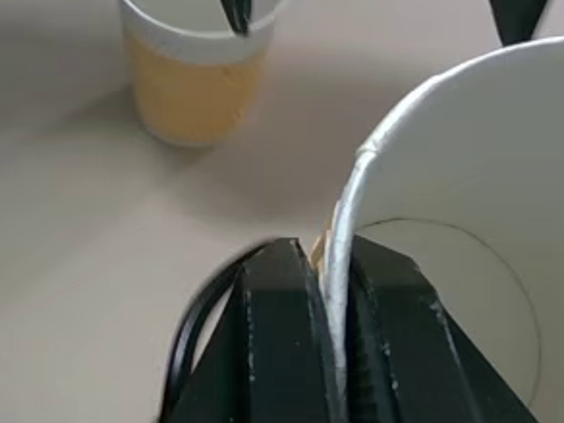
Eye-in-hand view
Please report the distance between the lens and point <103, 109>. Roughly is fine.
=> 36 cm, roughly.
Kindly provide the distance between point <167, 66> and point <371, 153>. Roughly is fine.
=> Just about 23 cm.
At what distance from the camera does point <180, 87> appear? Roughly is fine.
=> It's 31 cm away.
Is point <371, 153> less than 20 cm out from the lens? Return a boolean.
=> true
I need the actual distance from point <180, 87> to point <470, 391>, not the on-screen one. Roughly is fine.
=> Estimated: 26 cm.
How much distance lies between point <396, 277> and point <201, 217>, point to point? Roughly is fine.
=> Somewhere around 27 cm.
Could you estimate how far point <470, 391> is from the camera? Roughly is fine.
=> That's 7 cm.
